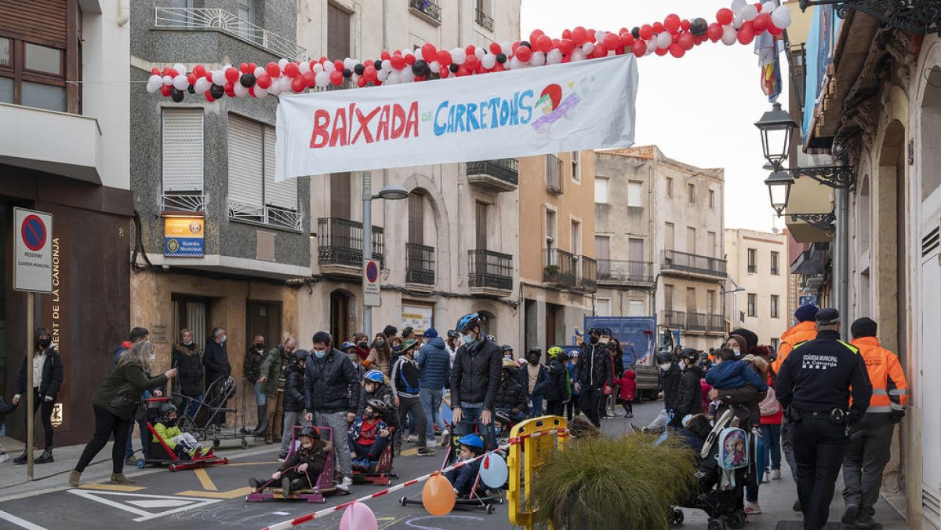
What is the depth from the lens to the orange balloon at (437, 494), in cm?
828.9
